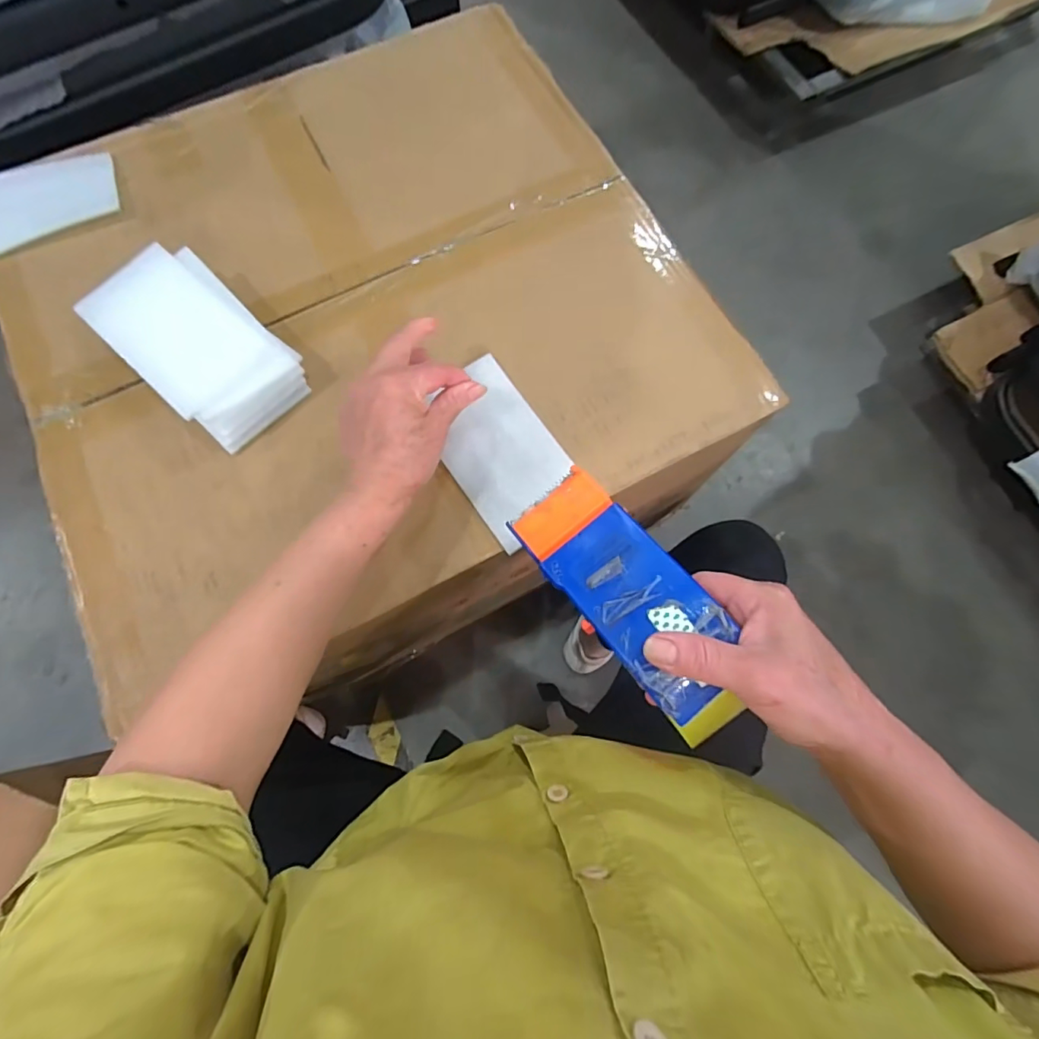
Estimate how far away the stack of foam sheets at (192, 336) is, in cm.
39.0
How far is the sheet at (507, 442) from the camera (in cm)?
38.9
